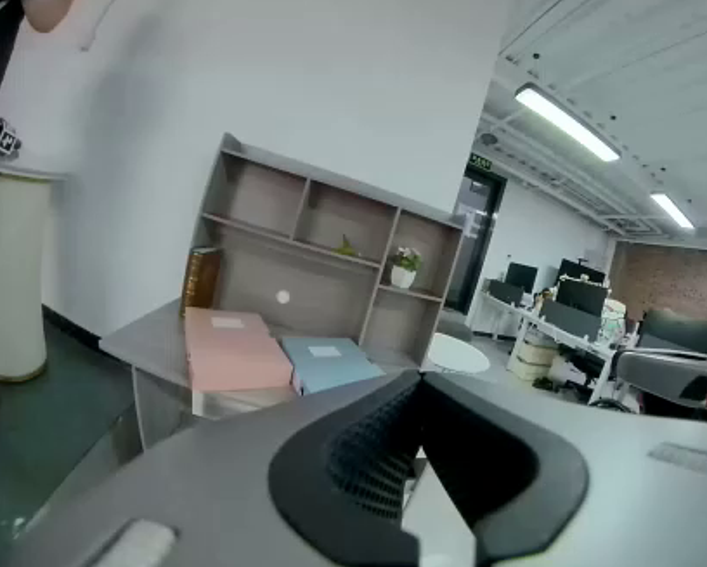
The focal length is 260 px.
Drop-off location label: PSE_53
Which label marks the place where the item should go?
PSE_53
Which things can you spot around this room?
I can see a desk with shelves, file boxes, a brown book, a potted plant, monitors, chairs and ceiling lights.
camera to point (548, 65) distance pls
Judging by eye, point (548, 65) is 1.25 meters from the camera.
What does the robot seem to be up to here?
Possibly handling items on a desk
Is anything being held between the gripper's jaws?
No, the gripper's jaws look empty.
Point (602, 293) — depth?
Looking through the camera, point (602, 293) is about 1.76 meters away.
